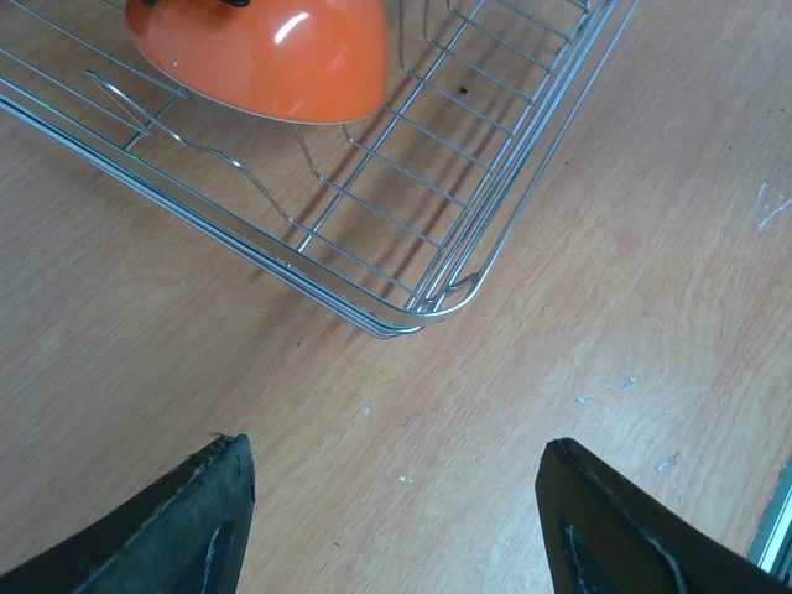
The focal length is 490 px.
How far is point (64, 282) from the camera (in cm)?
25.3
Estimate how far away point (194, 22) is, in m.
0.177
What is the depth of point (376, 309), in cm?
16.0
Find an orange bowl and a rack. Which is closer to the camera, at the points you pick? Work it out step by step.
Orange bowl: pixel (292, 61), depth ~ 18.5 cm
Rack: pixel (394, 223), depth ~ 28.7 cm
Depths: 18.5 < 28.7
Closer: orange bowl
